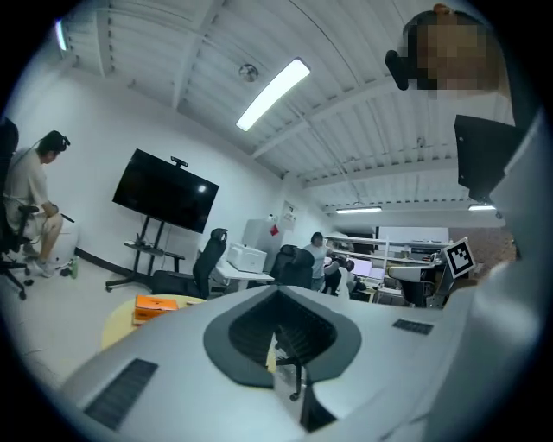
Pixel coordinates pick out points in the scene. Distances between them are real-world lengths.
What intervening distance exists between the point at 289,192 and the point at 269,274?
2.617 m

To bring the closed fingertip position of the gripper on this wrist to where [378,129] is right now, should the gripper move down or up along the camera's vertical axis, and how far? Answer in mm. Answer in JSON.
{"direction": "up", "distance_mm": 1731}

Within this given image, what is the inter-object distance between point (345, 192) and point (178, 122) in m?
5.446

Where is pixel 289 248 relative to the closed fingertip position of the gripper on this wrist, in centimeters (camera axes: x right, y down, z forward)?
(27.1, 55.8, 251.6)

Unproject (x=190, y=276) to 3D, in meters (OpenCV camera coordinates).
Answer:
(-0.911, 0.627, 1.188)

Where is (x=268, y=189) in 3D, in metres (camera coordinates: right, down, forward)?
(-0.216, -0.879, 3.881)

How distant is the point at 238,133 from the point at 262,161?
1.105 metres

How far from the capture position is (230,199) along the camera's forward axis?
3.063 metres

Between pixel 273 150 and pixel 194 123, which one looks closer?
pixel 194 123

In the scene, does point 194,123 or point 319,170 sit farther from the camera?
point 319,170

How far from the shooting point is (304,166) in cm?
373.4

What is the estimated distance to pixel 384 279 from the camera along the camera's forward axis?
2977 millimetres

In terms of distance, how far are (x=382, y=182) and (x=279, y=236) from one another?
343.8 cm

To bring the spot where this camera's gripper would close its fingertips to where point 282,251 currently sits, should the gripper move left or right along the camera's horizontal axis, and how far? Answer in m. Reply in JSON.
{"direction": "right", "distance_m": 0.151}

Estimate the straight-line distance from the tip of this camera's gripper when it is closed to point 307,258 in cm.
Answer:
156.4

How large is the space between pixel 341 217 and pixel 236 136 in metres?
5.515

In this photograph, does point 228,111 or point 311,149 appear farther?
point 311,149

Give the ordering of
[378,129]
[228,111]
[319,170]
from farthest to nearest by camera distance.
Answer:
[319,170] > [228,111] > [378,129]

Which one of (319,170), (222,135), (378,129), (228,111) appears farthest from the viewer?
(319,170)

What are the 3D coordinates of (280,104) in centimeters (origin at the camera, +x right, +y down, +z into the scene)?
(9.4, -214.9, 200.0)

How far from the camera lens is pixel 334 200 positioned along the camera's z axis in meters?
5.370

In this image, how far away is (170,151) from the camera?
212.0 cm

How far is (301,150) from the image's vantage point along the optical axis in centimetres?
312.9

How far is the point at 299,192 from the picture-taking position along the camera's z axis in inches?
176.36

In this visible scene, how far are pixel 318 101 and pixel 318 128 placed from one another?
60.7 cm

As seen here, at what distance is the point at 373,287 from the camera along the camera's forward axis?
8.817 feet

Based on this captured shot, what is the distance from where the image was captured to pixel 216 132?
2791 mm
